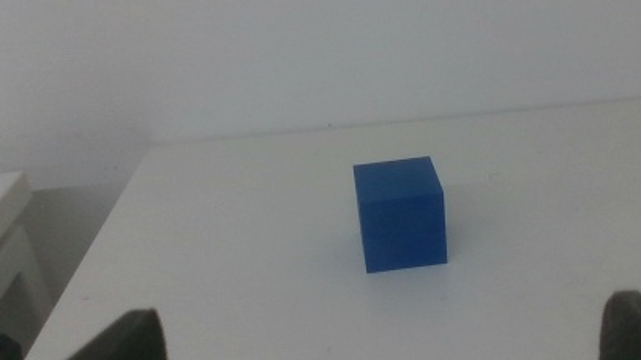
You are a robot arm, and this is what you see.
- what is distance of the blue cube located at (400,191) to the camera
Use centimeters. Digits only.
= 41.8
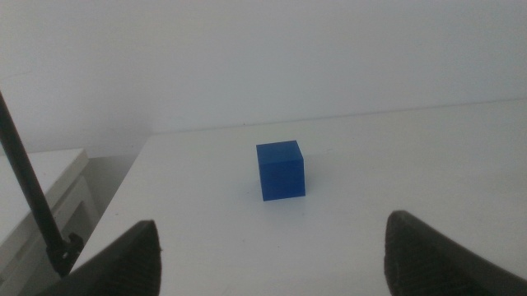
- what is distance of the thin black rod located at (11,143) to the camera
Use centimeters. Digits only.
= 38.2
